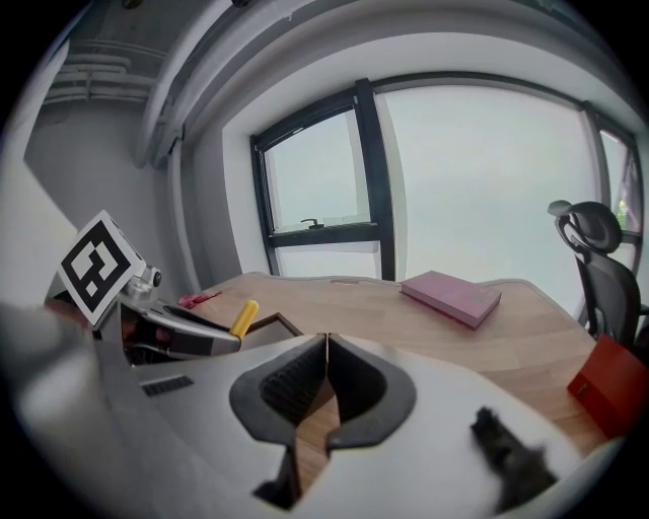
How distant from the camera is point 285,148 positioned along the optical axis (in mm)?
970

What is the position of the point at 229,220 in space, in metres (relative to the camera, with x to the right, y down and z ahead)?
(-0.669, -0.266, 0.929)

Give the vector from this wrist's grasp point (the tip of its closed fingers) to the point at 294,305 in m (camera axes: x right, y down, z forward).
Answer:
(-0.096, 0.092, 0.356)

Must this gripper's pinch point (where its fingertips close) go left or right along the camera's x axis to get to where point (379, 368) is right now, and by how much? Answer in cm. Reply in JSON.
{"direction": "right", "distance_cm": 3.1}

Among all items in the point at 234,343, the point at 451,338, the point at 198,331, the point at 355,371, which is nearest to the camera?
the point at 355,371

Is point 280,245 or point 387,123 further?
point 280,245

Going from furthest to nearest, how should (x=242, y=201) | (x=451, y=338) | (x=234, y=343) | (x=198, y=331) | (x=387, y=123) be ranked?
(x=242, y=201) → (x=387, y=123) → (x=451, y=338) → (x=234, y=343) → (x=198, y=331)

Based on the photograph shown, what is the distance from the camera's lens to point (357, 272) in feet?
3.242

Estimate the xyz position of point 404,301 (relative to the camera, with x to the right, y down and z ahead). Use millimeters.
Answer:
(210, 116, 388)

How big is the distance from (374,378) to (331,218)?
38.76 inches

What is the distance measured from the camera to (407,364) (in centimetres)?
6.2

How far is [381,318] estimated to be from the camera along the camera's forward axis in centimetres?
33.8

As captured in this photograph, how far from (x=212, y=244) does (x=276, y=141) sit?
992 millimetres

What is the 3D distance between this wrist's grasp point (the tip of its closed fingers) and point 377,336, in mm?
235

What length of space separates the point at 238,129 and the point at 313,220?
92.0cm

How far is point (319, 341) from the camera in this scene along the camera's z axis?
0.097 meters

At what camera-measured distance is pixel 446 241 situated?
70.9cm

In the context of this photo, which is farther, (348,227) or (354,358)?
(348,227)

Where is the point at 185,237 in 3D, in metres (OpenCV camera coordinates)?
(-1.285, -0.195, 1.083)

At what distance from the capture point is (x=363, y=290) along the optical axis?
49.5 cm

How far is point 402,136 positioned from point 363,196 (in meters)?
0.411

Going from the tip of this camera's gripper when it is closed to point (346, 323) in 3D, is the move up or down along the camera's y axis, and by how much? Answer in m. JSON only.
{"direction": "down", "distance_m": 0.098}

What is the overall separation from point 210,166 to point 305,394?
1.476 meters

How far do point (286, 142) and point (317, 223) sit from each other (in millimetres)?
664

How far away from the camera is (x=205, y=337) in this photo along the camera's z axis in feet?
0.378

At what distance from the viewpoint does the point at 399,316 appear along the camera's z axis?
0.332 meters

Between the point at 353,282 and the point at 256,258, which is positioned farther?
the point at 256,258
